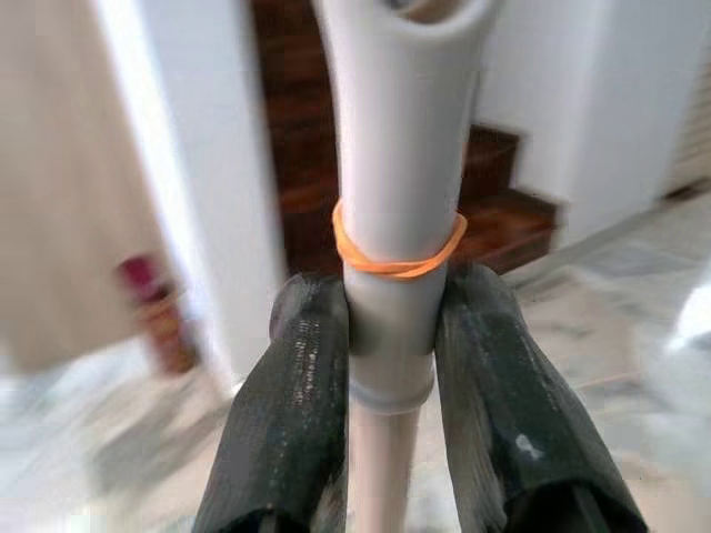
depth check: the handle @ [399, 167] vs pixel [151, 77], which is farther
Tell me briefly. Pixel [151, 77], by depth.
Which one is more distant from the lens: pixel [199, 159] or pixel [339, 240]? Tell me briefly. That's pixel [199, 159].
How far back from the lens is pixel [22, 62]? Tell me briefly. Depth: 85.5 centimetres.
